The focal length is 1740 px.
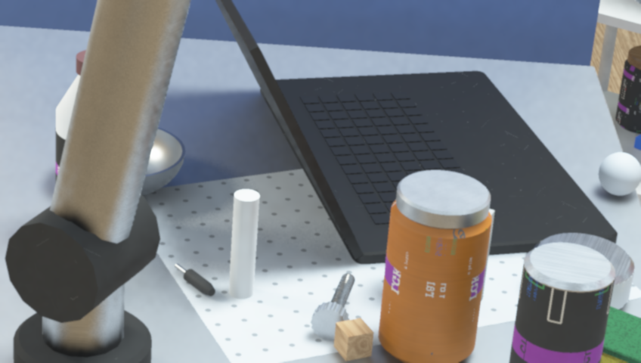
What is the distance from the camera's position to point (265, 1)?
1937mm

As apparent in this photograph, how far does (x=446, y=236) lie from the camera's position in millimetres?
1274

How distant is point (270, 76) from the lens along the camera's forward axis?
1.36 meters

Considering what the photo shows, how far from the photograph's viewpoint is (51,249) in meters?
1.20

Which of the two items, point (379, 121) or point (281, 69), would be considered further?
point (281, 69)

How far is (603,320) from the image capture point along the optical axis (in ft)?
4.09

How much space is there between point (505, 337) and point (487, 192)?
0.467ft

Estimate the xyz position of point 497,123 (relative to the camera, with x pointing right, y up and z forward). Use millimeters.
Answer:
(174, 57, 1708)

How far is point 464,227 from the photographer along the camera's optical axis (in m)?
1.28

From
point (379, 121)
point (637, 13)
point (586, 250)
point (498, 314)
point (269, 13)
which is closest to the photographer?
point (586, 250)

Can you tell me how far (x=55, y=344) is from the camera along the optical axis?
1251mm

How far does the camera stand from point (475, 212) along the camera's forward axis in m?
1.28

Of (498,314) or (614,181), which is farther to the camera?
(614,181)

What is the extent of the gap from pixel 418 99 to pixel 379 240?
299 millimetres

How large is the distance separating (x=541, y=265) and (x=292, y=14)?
0.77m

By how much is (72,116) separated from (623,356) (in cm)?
46.1

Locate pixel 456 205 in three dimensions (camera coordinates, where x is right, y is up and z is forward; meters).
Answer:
(0.101, -0.018, 1.279)
